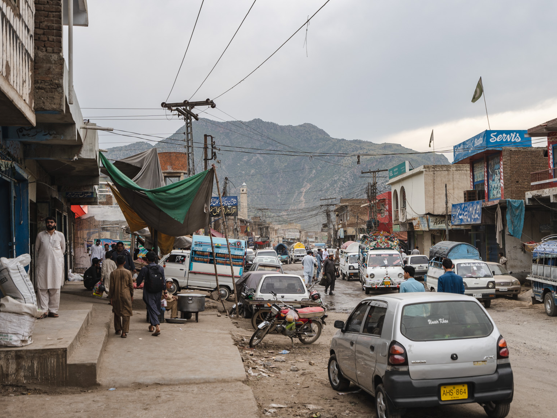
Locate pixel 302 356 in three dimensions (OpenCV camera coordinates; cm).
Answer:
(48, 297, 1133)

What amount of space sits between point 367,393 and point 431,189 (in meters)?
37.6

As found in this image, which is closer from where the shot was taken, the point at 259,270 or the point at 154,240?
the point at 154,240

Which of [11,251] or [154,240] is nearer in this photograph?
[11,251]

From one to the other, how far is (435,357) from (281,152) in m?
33.6

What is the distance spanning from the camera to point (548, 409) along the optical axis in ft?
22.3

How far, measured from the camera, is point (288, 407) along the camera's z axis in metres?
7.34

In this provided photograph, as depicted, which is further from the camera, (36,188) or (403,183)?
(403,183)

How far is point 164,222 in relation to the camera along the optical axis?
565 inches

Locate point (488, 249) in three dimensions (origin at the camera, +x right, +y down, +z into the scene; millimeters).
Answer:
(12873, 2465, 33898)

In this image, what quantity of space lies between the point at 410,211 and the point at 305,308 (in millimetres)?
36718

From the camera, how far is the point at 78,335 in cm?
912

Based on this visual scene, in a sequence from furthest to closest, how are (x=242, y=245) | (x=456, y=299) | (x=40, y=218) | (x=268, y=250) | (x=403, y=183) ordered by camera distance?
(x=403, y=183) → (x=268, y=250) → (x=242, y=245) → (x=40, y=218) → (x=456, y=299)

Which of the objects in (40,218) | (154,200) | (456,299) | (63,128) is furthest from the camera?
(40,218)

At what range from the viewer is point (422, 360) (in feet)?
19.7

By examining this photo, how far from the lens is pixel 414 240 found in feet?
161

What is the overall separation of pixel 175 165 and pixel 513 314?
43.0 m

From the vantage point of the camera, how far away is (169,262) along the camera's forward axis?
23.0m

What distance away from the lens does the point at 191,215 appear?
1428 centimetres

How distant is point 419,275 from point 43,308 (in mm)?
22386

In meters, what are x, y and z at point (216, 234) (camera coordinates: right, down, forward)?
(-3.71, 1.55, 34.64)

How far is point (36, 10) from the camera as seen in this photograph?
829 cm

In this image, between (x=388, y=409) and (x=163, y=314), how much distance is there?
931cm
